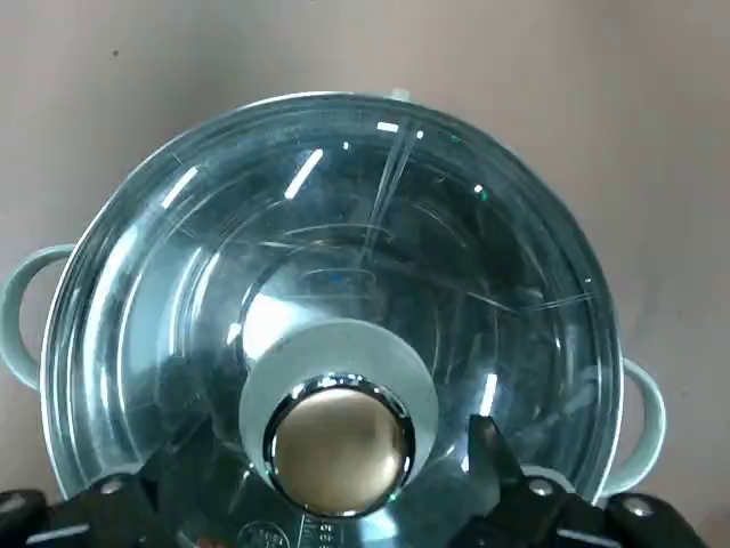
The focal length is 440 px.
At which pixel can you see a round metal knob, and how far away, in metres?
[339,445], 0.126 metres

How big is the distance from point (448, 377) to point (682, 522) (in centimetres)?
10.3

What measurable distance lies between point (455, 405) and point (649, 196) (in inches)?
9.91

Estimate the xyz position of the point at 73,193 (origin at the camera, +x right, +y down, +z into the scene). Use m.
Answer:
(-0.205, -0.061, 0.306)

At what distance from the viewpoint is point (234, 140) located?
0.173 metres

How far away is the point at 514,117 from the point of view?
0.318 metres

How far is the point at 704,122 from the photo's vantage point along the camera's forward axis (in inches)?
12.83

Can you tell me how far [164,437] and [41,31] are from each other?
297mm

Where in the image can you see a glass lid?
[332,297]

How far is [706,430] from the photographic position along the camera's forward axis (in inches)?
13.29

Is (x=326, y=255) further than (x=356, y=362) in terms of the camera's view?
Yes

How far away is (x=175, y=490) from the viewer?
0.375 ft

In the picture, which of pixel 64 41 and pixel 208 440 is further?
pixel 64 41

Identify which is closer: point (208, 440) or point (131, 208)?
point (208, 440)

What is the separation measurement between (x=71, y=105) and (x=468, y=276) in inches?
11.73

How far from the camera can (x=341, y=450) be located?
12.6 cm

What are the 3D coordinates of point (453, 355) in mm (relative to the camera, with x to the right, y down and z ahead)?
(36, 32, 187)

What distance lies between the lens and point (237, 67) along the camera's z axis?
30.7cm

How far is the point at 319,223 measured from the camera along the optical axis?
0.606ft
